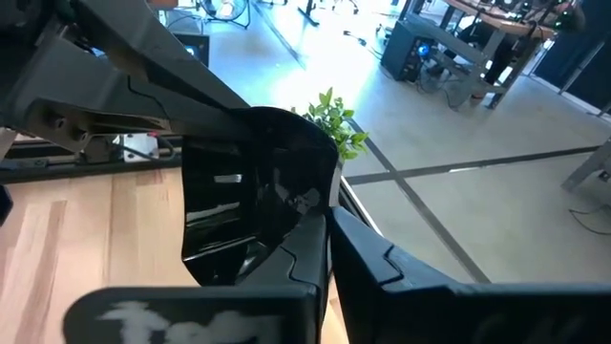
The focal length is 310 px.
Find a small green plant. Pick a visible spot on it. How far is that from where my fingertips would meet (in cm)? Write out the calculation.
Where the fingertips would meet: pixel (334, 222), depth: about 10.9 cm
Small green plant: pixel (327, 114), depth: about 48.8 cm
Ahead = object depth - fingertip depth = 48.8 - 10.9 = 37.9 cm
Right of the fingertips: about 2.7 cm
Down from the fingertips: about -10.5 cm
Straight-line distance = sqrt(ahead^2 + right^2 + down^2) = sqrt(37.9^2 + 2.7^2 + (-10.5)^2) = 39.4 cm
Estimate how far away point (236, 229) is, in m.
0.15
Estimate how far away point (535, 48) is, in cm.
295.6
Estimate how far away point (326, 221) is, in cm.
9.3
